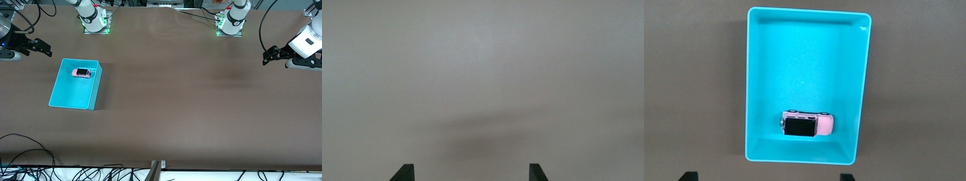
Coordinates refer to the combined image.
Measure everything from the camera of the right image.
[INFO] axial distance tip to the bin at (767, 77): 17 inches.
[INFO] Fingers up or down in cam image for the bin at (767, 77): Up.
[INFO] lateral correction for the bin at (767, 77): Left.
